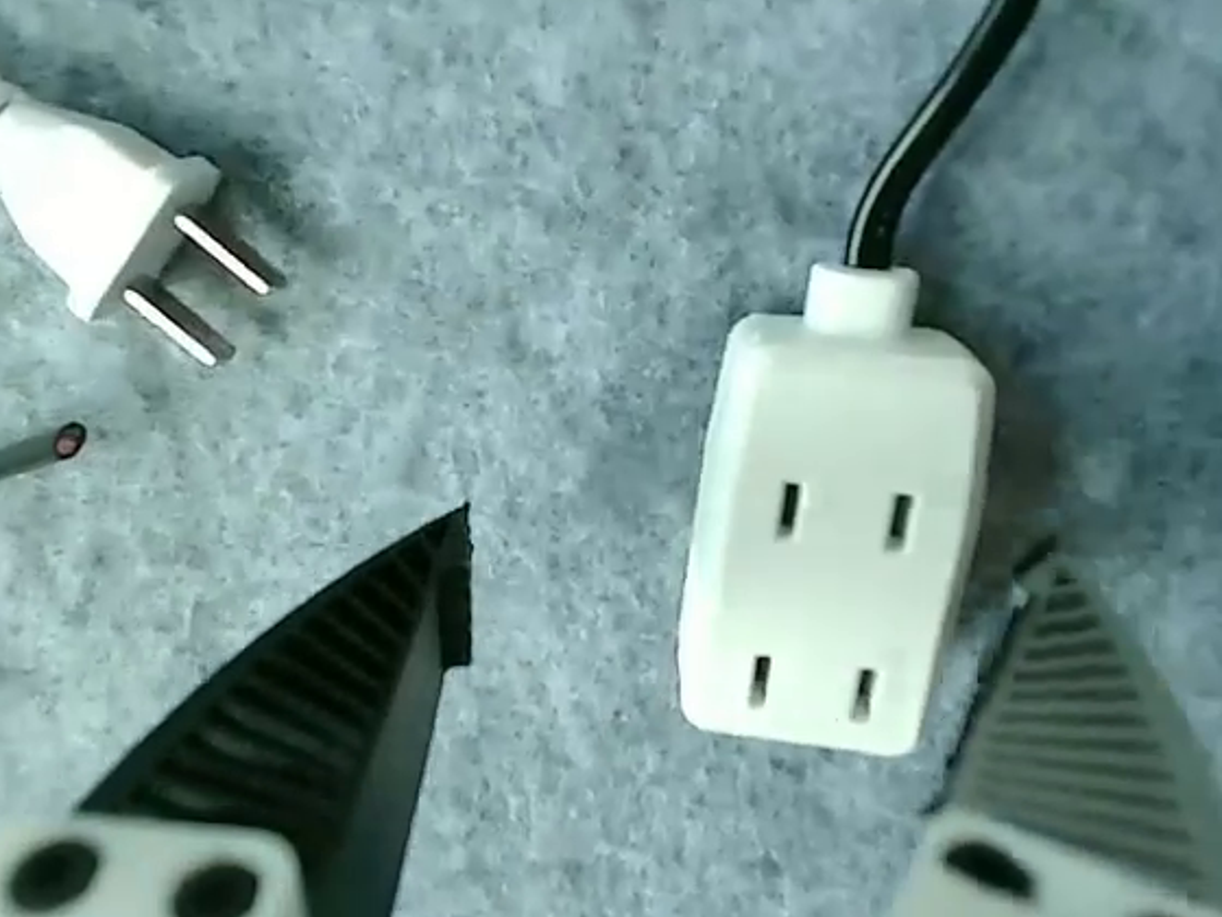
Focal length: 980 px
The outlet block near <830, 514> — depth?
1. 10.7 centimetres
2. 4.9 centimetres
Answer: 1. 10.7 centimetres
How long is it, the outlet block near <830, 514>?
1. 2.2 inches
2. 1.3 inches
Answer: 1. 2.2 inches
